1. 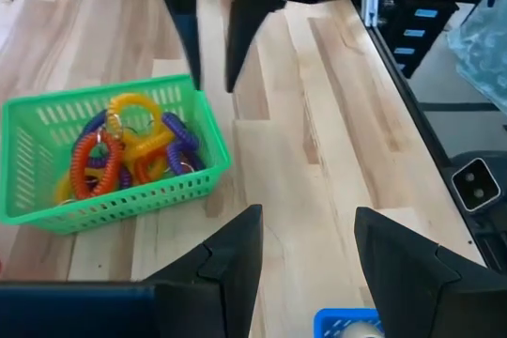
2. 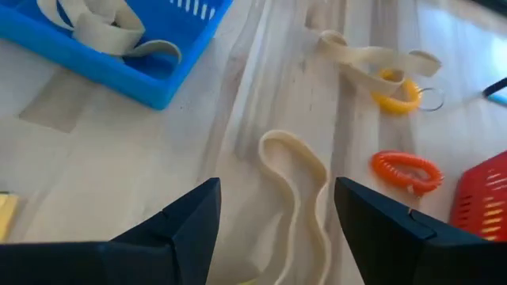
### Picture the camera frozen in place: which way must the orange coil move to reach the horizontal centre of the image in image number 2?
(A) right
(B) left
B

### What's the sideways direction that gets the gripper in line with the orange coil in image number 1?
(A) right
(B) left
B

